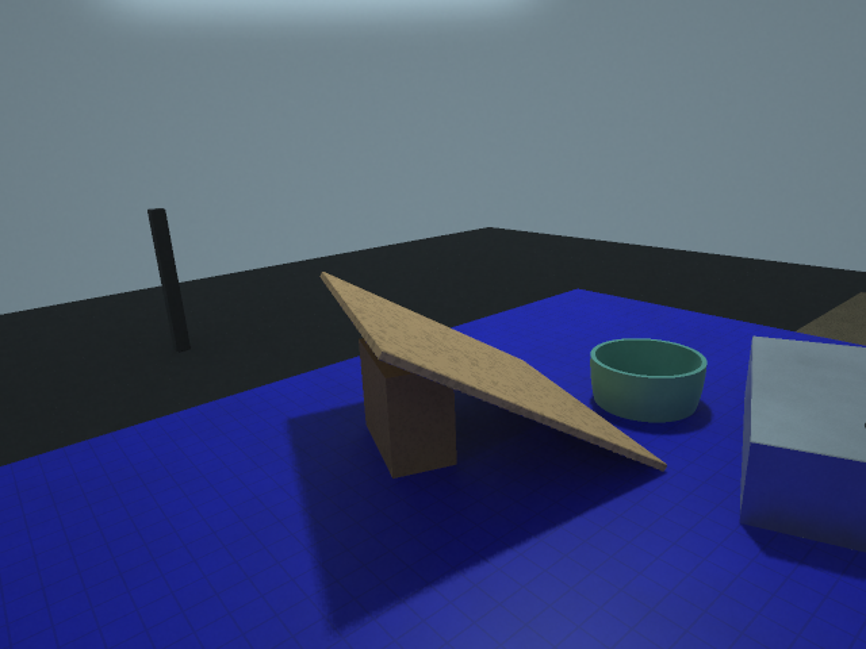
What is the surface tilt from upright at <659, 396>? 5°
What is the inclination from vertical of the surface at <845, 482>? 0°
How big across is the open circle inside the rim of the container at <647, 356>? 6.7 cm
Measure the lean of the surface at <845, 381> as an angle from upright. 90°
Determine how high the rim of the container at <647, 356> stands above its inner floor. 2.7 cm
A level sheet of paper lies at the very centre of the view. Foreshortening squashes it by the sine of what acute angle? 18°
